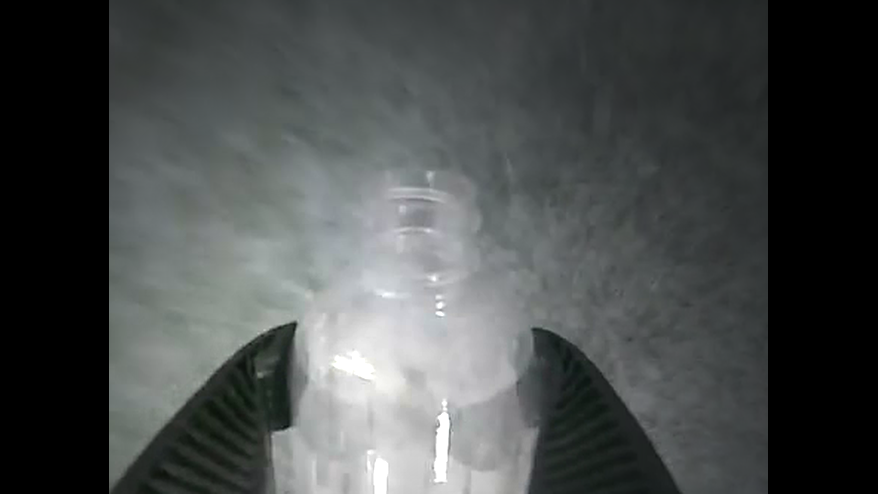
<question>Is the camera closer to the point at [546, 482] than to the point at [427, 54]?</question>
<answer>Yes.</answer>
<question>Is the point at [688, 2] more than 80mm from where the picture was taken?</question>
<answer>Yes.</answer>
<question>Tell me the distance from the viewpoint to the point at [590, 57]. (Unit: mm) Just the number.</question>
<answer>141</answer>
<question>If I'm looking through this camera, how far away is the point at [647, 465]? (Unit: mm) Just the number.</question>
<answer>95</answer>
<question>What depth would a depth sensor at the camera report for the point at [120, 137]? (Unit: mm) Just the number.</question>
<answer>143</answer>
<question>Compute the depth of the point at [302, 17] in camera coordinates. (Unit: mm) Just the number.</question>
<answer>136</answer>
